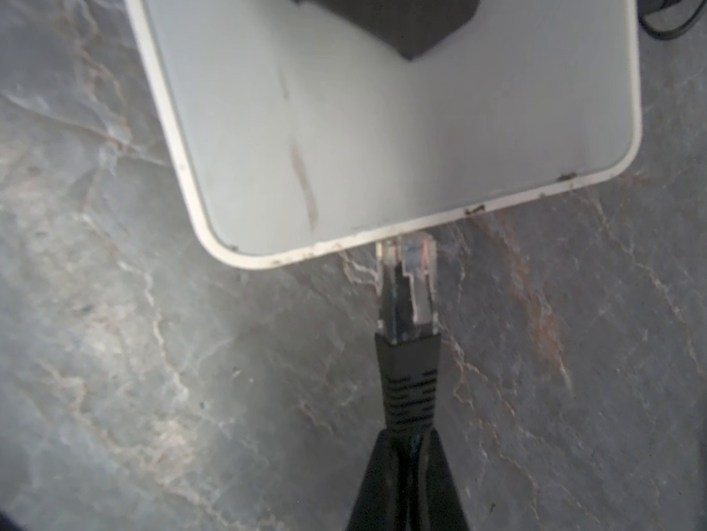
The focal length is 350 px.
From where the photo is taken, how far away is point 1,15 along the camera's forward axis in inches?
3.06

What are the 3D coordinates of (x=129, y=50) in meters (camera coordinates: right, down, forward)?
(-0.047, -0.044, 0.081)

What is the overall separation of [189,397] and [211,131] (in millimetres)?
63

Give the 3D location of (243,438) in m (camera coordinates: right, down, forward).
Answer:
(-0.028, 0.043, 0.101)

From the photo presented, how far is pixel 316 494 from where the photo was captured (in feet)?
0.351

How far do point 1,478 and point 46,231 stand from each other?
0.174 ft

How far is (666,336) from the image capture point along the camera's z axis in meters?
0.121

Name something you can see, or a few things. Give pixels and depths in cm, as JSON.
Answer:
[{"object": "plug", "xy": [409, 278], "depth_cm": 7.2}]

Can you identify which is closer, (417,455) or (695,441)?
(417,455)

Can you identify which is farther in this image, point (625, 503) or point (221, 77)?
point (625, 503)

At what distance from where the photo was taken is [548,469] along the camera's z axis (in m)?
0.122

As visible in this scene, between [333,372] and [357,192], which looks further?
[333,372]

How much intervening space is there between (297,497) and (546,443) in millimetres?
85

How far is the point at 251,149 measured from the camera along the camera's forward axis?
2.66 inches

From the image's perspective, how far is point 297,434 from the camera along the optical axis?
103 millimetres

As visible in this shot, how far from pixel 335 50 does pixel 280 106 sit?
1.5 centimetres

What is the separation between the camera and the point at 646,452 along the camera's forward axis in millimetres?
130

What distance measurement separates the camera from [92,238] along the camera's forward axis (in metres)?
0.087
